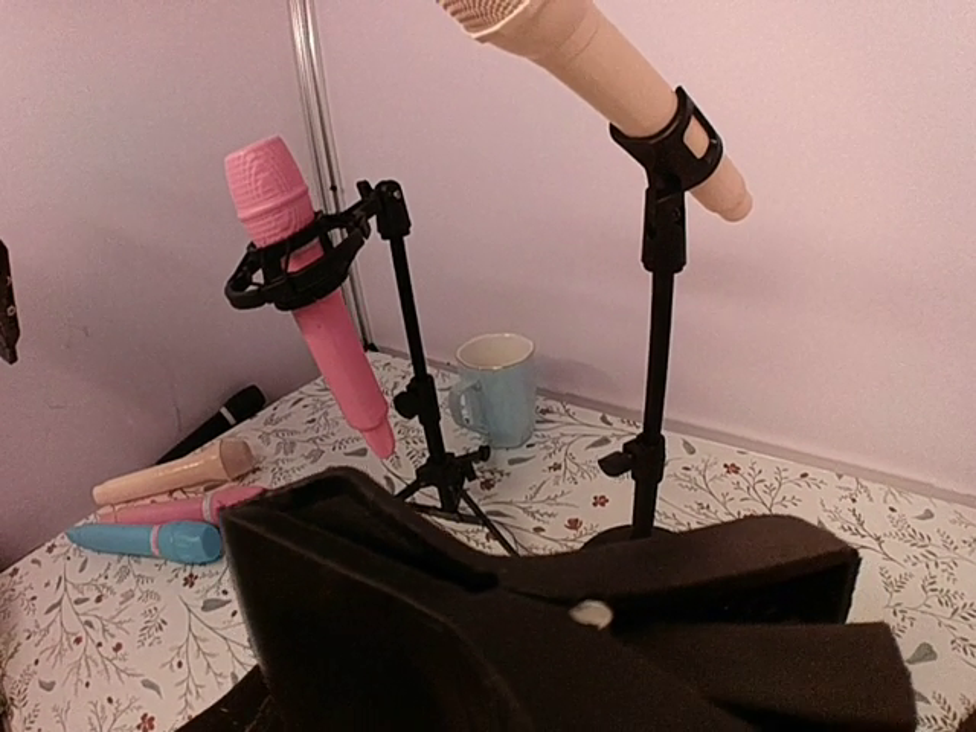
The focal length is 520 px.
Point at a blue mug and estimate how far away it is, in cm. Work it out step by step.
Pixel: (493, 397)
Opposite edges: (492, 334), (492, 444)
Size in the image = 444 - 334 = 110 px
Physical size ≈ 12.1 cm
Distance from the camera = focal length × physical size / size in the image = 520 × 12.1 / 110 = 57.2 cm
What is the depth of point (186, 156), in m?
0.607
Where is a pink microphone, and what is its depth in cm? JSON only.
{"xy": [269, 191], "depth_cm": 25.7}
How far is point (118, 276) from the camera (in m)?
0.569
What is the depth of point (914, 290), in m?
0.372
